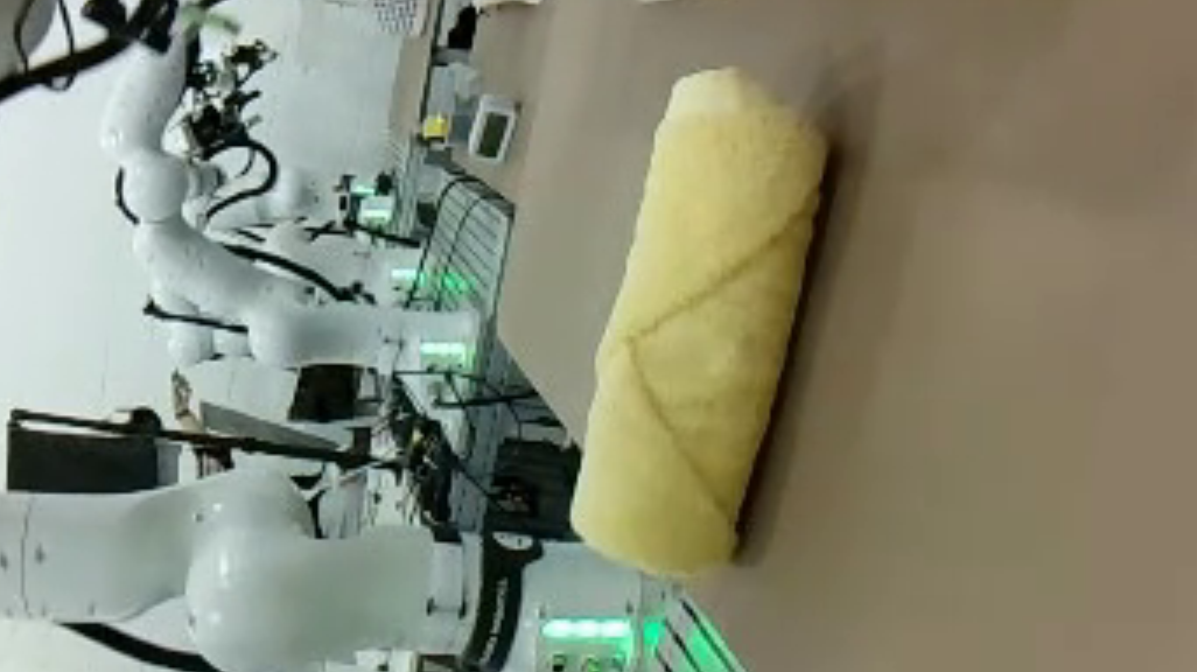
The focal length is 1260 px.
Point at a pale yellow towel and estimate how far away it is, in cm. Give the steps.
Position in the image: (705, 309)
Endpoints: (635, 570), (762, 86)
Span in pixels = sqrt((762 - 635)^2 + (570 - 86)^2) = 500 px
Physical span ≈ 22.8 cm
Depth = focal length * physical span / span in pixels = 1260 * 22.8 / 500 = 57.5 cm
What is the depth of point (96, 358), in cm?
464.7
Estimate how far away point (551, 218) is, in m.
1.09
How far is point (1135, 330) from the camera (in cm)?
33.1
